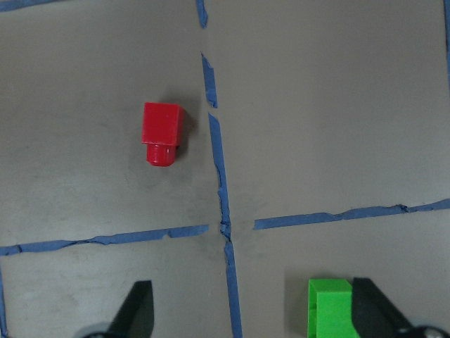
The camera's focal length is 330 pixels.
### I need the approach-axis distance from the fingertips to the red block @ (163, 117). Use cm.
14.1

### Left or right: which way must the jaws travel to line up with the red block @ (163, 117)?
left

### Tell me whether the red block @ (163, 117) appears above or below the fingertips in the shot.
above

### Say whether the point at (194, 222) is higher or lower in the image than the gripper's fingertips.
higher

